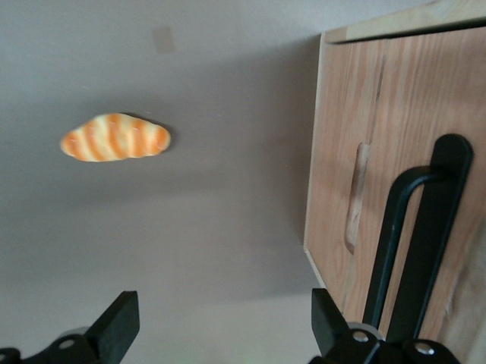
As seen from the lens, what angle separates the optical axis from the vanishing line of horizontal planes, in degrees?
68°

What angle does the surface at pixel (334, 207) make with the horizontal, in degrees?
90°

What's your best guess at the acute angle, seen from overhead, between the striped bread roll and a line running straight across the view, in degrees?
5°

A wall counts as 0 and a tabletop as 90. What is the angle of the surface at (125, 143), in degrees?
79°

